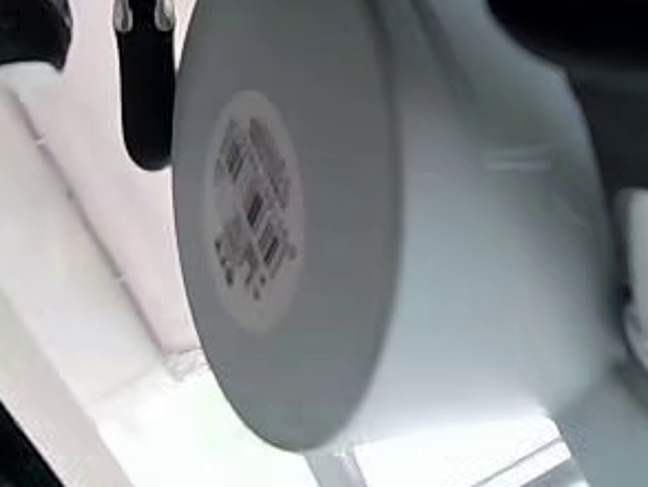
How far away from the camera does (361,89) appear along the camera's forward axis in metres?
0.087

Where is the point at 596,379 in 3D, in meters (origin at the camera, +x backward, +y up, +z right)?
(-0.101, -0.018, 0.036)

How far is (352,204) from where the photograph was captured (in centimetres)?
9.0

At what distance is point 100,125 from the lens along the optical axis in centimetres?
93.6

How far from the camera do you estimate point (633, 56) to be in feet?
0.204

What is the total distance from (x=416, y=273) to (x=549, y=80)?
0.095 ft

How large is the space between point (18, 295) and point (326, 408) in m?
0.392

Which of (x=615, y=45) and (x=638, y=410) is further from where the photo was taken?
(x=638, y=410)

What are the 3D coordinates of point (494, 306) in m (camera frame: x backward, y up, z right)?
(-0.091, -0.008, 0.021)

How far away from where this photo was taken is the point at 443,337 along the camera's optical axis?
0.090 m

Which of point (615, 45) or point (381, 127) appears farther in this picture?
point (381, 127)

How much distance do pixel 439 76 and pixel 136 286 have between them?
102.1 cm

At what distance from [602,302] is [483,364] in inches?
0.70

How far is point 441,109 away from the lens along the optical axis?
8.4cm

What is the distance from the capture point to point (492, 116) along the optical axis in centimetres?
8.6

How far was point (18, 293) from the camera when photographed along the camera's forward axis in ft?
1.447

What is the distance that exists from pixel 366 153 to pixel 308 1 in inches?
1.00

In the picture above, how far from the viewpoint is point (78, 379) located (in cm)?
48.6

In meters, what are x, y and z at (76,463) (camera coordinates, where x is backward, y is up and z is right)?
(-0.471, -0.148, -0.168)

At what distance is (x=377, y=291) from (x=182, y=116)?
6.9 centimetres
